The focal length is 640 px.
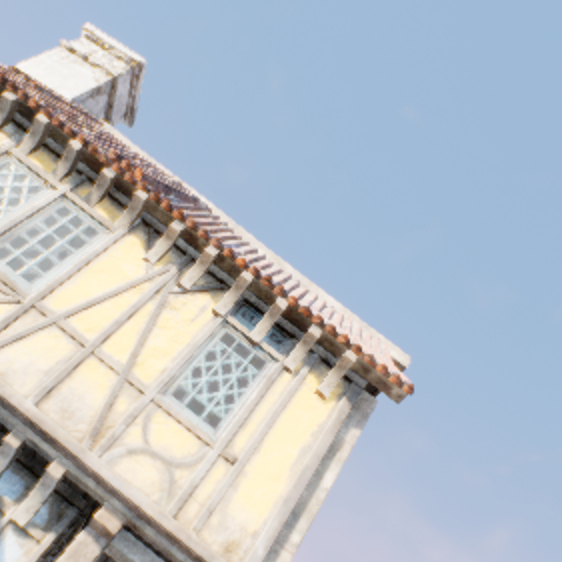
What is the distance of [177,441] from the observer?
20.6ft

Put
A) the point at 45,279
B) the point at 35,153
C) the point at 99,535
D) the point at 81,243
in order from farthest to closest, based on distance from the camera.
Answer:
1. the point at 35,153
2. the point at 81,243
3. the point at 45,279
4. the point at 99,535

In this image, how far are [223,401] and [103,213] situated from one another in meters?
2.76

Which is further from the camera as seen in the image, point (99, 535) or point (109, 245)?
point (109, 245)

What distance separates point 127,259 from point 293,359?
2.26 m

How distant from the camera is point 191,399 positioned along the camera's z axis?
21.8ft

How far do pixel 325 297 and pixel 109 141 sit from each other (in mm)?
4459

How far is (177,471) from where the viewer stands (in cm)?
608

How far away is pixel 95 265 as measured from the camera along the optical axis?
7.17 m

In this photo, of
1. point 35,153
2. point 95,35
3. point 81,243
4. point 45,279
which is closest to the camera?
point 45,279

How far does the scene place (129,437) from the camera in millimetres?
6081

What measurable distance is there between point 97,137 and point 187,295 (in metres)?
3.60

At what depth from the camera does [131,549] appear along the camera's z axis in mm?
5843

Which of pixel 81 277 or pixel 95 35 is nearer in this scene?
pixel 81 277

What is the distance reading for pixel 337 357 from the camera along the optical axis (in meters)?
7.65

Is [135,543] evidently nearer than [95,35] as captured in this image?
Yes

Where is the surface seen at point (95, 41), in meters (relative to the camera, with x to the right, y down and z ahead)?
(-3.71, -4.67, 12.68)

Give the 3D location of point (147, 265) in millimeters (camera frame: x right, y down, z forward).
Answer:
(-1614, -168, 7488)

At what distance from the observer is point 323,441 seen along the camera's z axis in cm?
697

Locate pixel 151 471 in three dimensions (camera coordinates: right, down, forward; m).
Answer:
(-1.27, 1.83, 5.96)

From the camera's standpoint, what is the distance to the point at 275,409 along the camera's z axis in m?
6.96

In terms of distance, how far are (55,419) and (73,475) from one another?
21.7 inches

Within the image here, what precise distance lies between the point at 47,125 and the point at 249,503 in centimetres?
500
